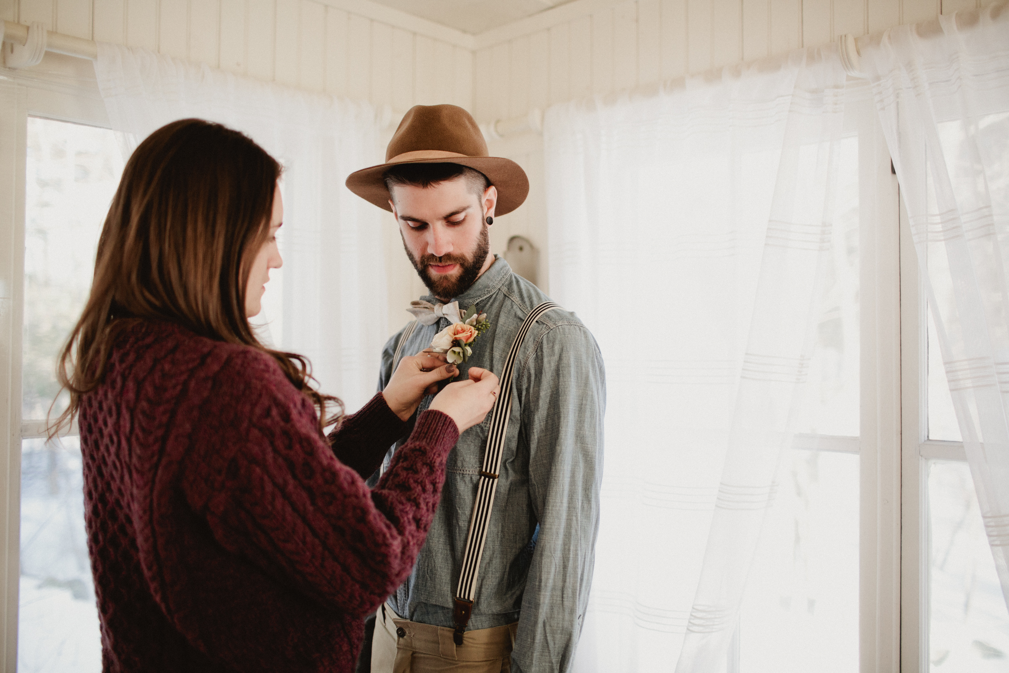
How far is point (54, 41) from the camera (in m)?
1.798
